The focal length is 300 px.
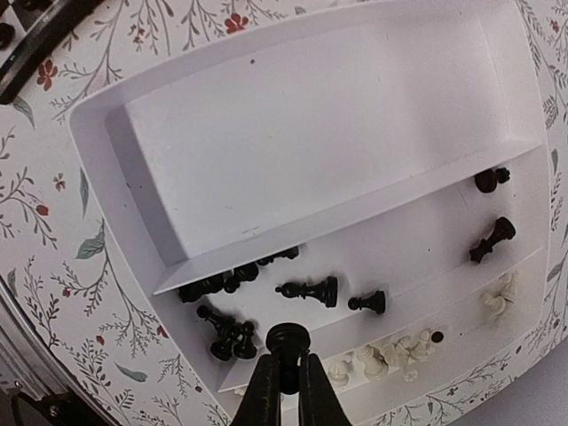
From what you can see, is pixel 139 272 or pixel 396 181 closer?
pixel 139 272

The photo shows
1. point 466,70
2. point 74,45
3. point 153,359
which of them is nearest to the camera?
point 74,45

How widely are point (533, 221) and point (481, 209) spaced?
0.048 m

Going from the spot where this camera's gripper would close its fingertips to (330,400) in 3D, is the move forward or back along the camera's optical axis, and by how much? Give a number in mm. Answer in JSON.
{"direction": "back", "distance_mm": 29}

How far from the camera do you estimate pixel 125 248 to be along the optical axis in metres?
0.134

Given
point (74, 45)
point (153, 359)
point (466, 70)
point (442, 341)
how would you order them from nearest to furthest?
1. point (74, 45)
2. point (466, 70)
3. point (153, 359)
4. point (442, 341)

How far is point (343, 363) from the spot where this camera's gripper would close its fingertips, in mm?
132

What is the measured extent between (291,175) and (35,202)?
0.555ft

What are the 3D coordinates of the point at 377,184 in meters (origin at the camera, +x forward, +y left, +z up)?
(0.175, -0.055, 0.016)

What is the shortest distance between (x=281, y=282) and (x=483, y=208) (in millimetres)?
154

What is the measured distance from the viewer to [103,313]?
0.584ft

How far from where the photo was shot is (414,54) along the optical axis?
15.7 centimetres

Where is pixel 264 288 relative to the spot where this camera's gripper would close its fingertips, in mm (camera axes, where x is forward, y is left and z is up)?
(90, 14, 4)

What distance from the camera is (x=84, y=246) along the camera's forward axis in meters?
0.165

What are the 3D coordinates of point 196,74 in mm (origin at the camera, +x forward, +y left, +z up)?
(148, 48, 74)

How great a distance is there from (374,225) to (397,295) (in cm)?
5.8

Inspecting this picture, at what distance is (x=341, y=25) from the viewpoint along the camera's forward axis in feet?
0.467

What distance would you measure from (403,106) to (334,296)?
0.407 ft

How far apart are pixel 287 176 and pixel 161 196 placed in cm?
7.2

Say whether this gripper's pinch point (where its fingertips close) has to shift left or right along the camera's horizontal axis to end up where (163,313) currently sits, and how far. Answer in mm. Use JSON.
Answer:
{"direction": "left", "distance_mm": 67}

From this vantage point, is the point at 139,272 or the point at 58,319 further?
the point at 58,319

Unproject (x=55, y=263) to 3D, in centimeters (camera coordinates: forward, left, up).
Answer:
(16.4, 15.8, -3.6)

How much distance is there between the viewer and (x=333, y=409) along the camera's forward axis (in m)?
0.061

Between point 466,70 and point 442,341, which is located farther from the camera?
point 442,341

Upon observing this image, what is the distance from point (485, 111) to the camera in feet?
0.561

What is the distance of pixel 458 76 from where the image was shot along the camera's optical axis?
0.535ft

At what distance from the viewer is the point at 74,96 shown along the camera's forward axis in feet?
0.462
